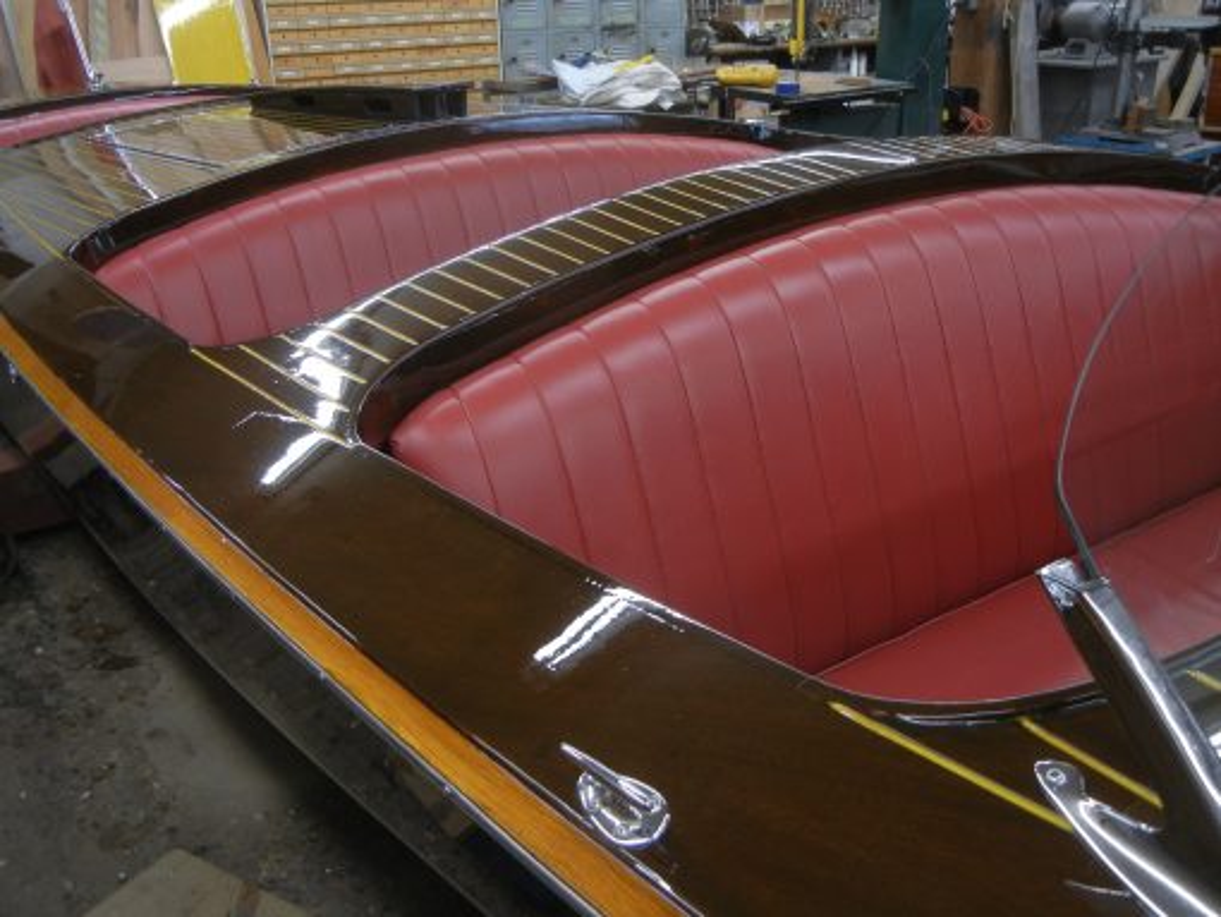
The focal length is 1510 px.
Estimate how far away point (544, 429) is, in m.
1.814
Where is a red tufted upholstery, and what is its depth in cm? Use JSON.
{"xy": [381, 226], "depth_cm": 277.9}
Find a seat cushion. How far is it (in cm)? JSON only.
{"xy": [815, 424], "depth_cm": 199.2}
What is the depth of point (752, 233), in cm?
210.4
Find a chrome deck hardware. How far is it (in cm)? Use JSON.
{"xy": [618, 803], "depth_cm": 128.9}
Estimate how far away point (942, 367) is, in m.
2.104
